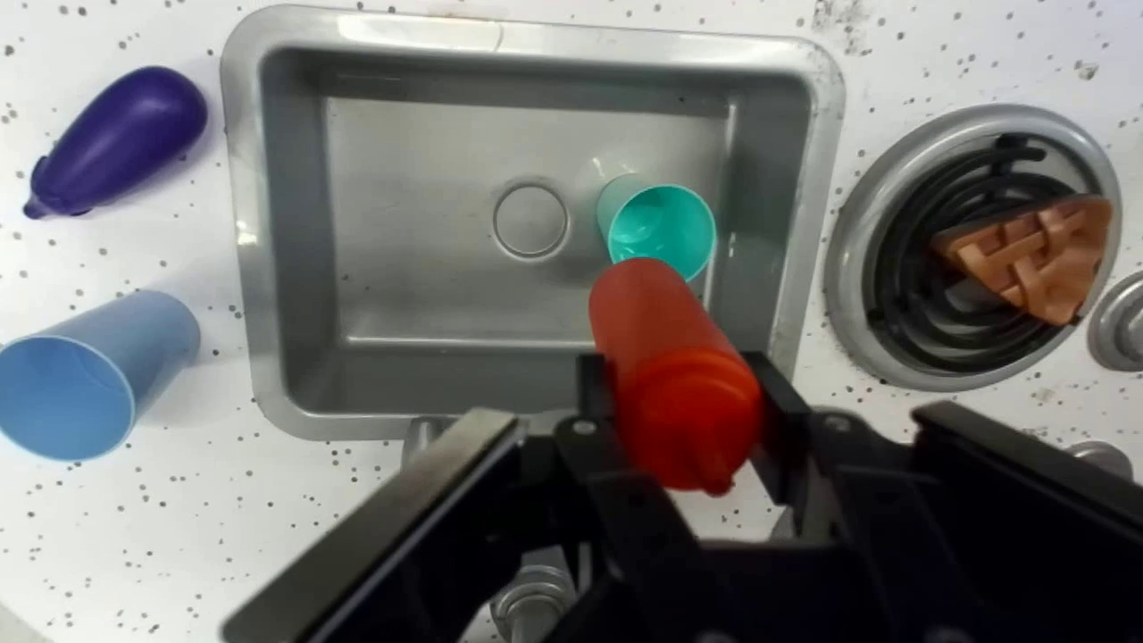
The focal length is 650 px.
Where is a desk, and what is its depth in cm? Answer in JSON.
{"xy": [107, 535], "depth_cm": 31.5}
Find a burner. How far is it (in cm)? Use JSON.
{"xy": [894, 259], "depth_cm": 27.3}
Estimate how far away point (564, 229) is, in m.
0.347
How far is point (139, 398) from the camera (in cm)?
22.8
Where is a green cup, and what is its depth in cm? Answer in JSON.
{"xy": [658, 223], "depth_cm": 30.0}
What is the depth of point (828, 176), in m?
0.272
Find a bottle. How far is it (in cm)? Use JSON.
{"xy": [671, 363], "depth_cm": 14.2}
